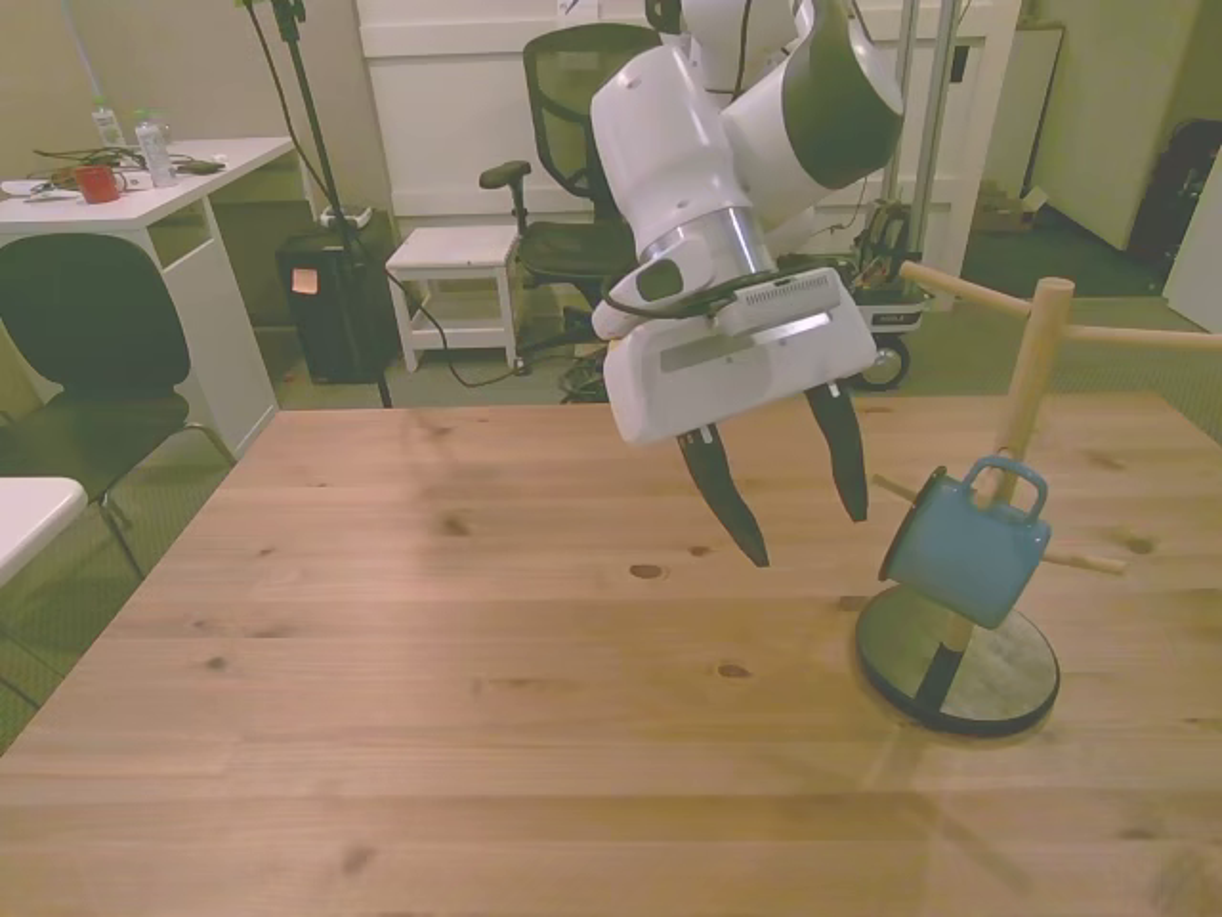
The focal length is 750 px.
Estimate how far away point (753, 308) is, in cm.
51.0
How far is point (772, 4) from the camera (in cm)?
61.5
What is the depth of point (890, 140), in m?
0.506
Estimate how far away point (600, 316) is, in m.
0.497
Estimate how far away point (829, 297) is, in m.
0.532
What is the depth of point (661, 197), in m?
0.492
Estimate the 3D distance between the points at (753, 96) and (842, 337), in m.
0.181
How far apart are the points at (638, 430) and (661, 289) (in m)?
0.090
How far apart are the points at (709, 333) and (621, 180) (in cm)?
12.0
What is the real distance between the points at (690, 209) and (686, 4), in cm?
31.8
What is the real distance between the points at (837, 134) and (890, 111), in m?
0.040
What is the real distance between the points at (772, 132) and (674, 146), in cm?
7.7
